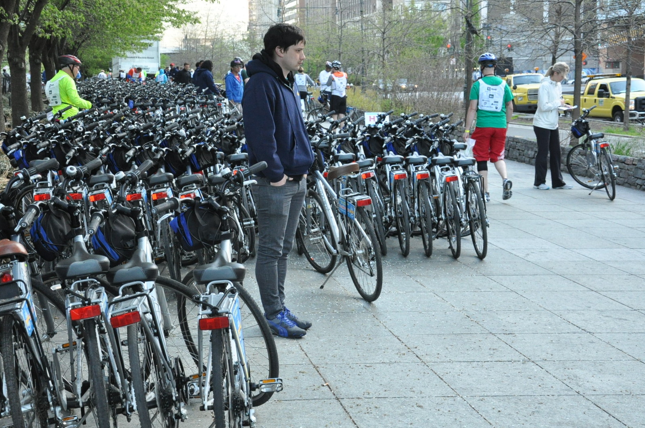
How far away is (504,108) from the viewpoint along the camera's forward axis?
1030cm

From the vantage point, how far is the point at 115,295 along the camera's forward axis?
12.9ft

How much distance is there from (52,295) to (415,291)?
328cm

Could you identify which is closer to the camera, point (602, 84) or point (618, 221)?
point (618, 221)

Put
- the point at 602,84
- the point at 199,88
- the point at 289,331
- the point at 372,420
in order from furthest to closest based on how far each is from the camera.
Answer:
the point at 602,84
the point at 199,88
the point at 289,331
the point at 372,420

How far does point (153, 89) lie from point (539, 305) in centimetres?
2282

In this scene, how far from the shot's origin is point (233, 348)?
3.27 m

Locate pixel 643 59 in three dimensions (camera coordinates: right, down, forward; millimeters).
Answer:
(13420, -6469, 33611)

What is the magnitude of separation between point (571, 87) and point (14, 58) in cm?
3080

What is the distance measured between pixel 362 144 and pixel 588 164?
428 cm

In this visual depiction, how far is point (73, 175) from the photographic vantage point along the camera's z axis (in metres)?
5.07

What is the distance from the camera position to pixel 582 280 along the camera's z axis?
6773 millimetres

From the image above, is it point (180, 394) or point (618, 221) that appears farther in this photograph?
point (618, 221)

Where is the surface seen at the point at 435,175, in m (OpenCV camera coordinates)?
(1.08, -0.36, 7.68)

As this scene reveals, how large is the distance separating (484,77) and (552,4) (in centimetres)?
924

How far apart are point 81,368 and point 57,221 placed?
1.43 meters

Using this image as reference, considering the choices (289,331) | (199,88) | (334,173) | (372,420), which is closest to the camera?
(372,420)

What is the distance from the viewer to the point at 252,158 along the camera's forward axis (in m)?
5.10

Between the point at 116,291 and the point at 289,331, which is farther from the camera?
the point at 289,331

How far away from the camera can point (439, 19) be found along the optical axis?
34.9 m

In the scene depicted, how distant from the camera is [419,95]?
21.3 meters

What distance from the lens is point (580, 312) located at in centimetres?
587

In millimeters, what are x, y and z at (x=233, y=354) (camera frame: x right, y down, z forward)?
(-361, 572, 3262)
